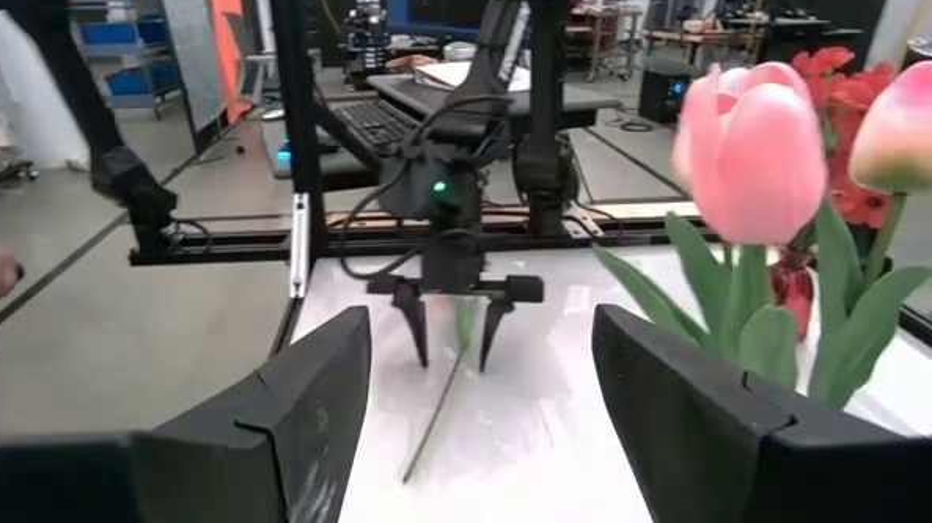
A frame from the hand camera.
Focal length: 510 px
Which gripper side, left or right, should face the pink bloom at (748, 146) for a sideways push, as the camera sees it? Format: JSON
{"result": "right"}

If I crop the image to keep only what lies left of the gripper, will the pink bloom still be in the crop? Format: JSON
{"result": "no"}

